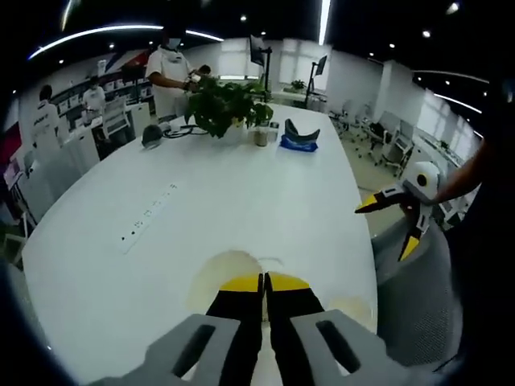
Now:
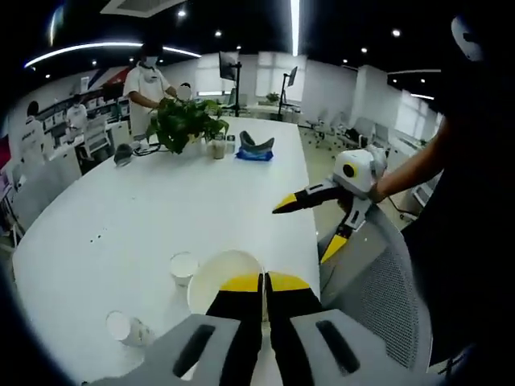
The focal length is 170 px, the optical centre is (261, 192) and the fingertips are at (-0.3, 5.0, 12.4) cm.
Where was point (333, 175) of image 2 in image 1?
[404, 181]
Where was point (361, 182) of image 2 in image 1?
[430, 191]
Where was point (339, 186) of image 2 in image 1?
[407, 192]
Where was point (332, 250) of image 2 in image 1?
[409, 250]
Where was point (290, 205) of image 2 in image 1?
[370, 206]
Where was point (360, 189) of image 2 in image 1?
[428, 197]
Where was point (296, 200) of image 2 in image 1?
[376, 202]
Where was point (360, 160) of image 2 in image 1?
[431, 172]
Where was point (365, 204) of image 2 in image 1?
[429, 210]
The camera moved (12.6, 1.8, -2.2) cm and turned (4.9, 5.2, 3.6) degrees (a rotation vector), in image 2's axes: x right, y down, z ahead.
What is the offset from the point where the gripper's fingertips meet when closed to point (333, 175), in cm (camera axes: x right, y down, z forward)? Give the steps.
Match in image 1: (404, 181)
Lens distortion: too large to triangulate
Depth by eye ≈ 29.1 cm
Right of the camera ≈ 13.2 cm
Down from the camera ≈ -3.1 cm
Offset = (right, down, depth) − fingertips = (13.2, -3.1, 29.1) − (-0.3, 5.0, 12.4) = (13.5, -8.1, 16.7) cm
Between the fingers? no
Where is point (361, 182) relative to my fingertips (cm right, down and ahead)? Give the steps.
Match in image 1: (430, 191)
Lens distortion: too large to triangulate
Depth by eye ≈ 23.4 cm
Right of the camera ≈ 15.8 cm
Down from the camera ≈ -1.5 cm
Offset = (right, down, depth) − fingertips = (15.8, -1.5, 23.4) − (-0.3, 5.0, 12.4) = (16.1, -6.5, 11.0) cm
Between the fingers? no
